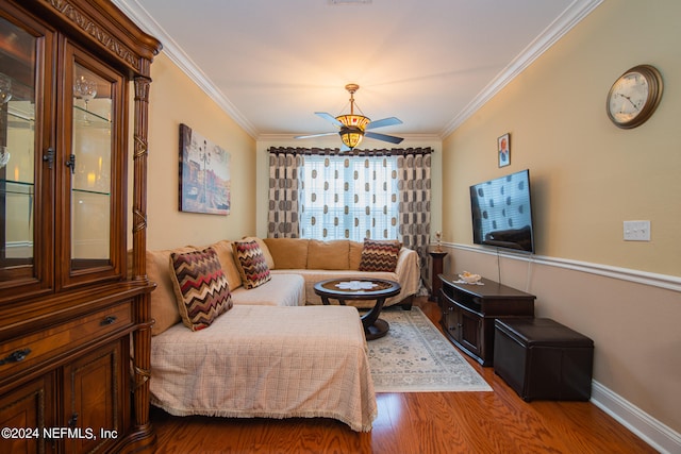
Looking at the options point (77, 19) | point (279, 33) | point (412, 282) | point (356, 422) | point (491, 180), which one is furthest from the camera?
point (412, 282)

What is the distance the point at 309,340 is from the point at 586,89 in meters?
2.46

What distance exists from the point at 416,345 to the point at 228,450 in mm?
1857

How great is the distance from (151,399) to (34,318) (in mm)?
957

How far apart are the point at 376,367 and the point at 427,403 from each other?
1.78 ft

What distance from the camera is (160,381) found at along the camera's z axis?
5.58 feet

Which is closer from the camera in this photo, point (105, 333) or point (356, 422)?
point (105, 333)

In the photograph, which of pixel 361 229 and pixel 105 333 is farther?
pixel 361 229

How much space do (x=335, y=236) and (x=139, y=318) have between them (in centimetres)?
373

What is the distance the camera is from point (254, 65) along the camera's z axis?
112 inches

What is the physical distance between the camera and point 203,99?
3.20m

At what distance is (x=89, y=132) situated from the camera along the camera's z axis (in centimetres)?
136

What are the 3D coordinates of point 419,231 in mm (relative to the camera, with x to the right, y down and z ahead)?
(1283, 69, 4945)

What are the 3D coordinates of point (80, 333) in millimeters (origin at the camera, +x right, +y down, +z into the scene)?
(-1018, 416, 1195)

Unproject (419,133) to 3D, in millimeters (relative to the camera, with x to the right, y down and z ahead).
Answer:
(1282, -1514, 4941)

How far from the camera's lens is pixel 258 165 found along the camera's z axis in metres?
5.08

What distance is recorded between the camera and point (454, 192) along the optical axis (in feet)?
14.7

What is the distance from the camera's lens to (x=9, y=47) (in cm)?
105

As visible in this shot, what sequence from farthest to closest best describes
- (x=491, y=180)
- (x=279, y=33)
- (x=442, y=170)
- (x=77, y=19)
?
(x=442, y=170)
(x=491, y=180)
(x=279, y=33)
(x=77, y=19)

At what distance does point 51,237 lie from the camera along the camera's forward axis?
1.15m

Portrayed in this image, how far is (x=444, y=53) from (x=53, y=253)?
2908 millimetres

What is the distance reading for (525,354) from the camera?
199 cm
